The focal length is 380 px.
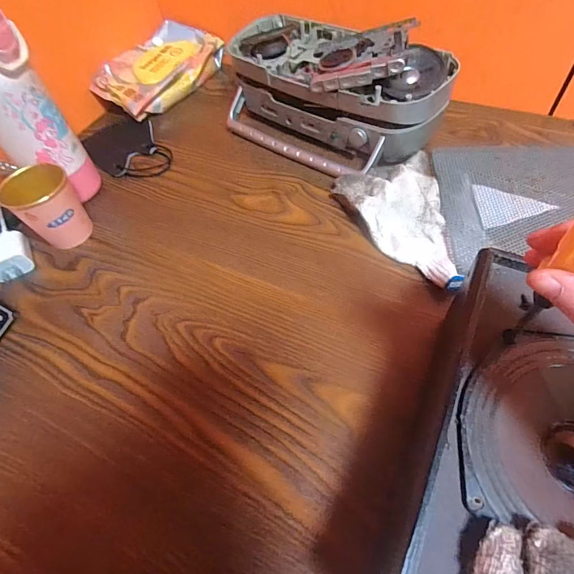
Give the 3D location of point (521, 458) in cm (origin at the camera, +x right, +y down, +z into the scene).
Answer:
(12.6, 9.2, 20.5)

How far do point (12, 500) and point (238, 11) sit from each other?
2.249 feet

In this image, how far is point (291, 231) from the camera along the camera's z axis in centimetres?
41.5

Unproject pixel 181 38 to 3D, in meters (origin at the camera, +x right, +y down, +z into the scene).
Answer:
(-0.163, -0.383, 0.585)

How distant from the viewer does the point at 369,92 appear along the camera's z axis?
411 millimetres

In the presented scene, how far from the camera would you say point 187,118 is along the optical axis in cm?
55.4

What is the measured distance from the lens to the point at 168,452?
0.293 m

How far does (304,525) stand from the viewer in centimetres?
26.4

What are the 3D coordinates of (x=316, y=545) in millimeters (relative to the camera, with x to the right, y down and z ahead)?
(20, 175, 257)

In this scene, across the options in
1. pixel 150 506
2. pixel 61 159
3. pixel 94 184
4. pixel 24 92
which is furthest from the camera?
pixel 94 184

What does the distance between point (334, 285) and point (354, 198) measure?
95mm

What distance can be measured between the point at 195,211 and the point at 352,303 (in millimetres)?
214

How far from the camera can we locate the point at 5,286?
1.310ft

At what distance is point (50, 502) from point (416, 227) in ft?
1.299

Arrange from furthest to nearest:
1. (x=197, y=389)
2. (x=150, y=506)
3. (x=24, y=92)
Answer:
(x=24, y=92), (x=197, y=389), (x=150, y=506)

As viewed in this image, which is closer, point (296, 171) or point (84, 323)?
point (84, 323)

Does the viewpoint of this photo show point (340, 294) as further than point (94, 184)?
No

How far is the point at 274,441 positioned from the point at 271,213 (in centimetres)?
24.5

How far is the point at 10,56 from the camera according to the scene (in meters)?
0.331

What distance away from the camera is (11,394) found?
1.081 feet

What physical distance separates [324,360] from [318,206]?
0.600 ft

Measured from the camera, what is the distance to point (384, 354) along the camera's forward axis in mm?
328

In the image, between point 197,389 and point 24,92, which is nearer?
point 197,389
